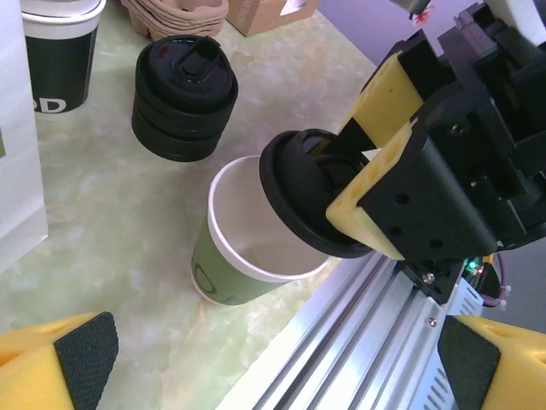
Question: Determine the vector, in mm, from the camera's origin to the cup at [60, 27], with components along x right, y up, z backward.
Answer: (-142, 118, -221)

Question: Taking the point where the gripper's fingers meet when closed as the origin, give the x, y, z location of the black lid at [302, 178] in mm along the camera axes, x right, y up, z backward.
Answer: (14, 43, -77)

